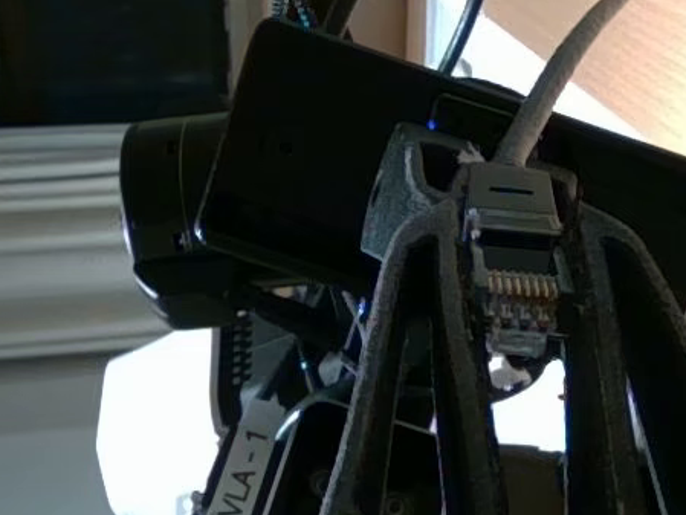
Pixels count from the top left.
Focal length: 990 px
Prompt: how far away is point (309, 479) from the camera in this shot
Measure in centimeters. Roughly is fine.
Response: Maybe 26 centimeters.

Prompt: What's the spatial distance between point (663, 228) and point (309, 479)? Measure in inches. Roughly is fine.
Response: 4 inches or so.

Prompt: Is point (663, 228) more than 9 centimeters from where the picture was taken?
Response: Yes

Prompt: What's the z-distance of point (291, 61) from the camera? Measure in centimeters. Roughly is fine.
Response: Approximately 22 centimeters.

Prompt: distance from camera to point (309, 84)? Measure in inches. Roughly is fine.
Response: The camera is 9 inches from point (309, 84).

